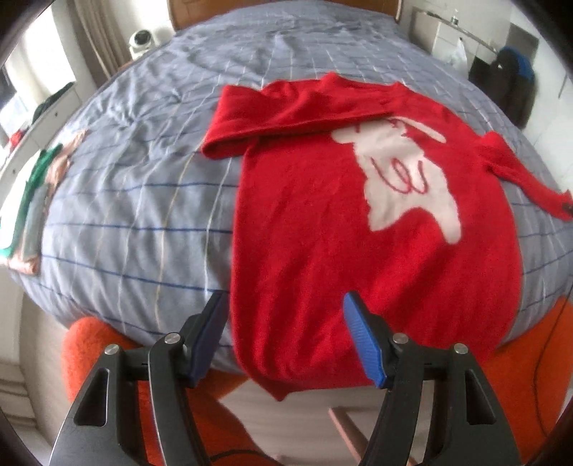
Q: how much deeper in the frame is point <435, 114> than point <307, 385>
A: 0.093 meters
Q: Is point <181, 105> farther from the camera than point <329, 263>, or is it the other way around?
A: point <181, 105>
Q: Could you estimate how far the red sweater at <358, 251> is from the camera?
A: 0.178 meters
